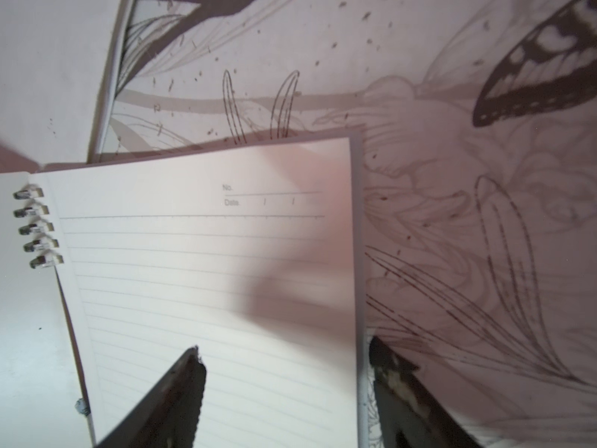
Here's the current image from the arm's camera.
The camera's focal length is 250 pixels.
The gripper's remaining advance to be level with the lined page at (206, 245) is 4 cm.
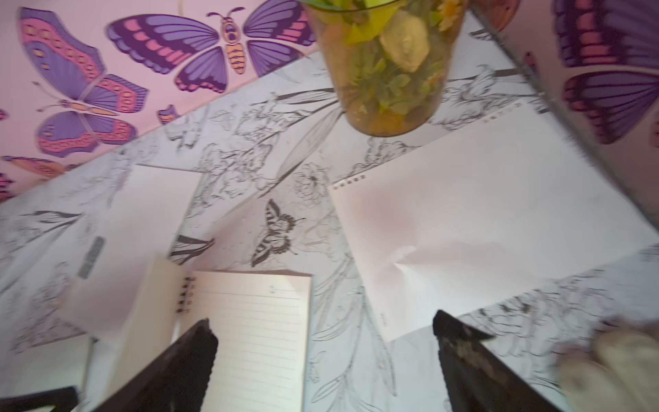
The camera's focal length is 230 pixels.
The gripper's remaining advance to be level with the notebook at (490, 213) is 16 cm.
